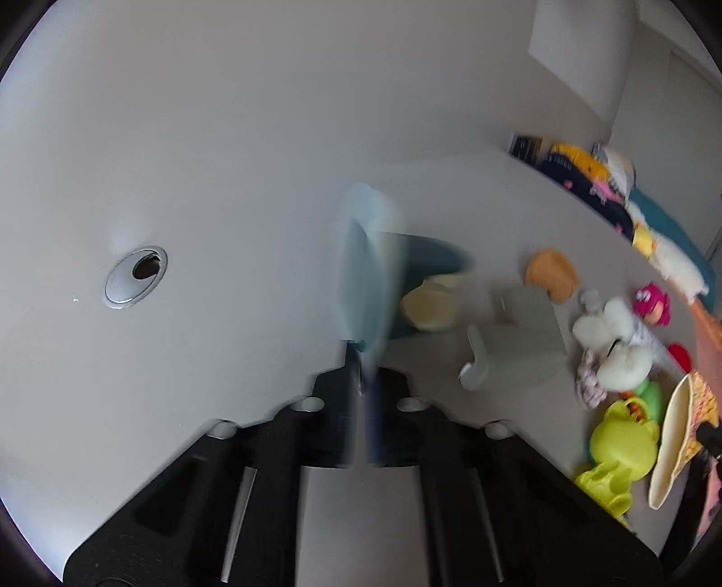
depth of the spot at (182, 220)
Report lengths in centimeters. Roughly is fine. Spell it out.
Twenty centimetres
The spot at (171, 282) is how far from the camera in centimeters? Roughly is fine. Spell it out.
Sixteen centimetres
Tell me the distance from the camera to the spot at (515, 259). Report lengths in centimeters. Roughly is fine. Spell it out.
Twenty-two centimetres
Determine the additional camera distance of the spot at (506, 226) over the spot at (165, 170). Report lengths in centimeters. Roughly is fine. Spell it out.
Nine centimetres
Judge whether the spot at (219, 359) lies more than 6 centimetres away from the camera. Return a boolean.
True
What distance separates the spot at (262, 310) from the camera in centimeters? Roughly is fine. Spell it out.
Sixteen centimetres
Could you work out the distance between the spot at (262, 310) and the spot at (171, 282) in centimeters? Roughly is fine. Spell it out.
Eight centimetres
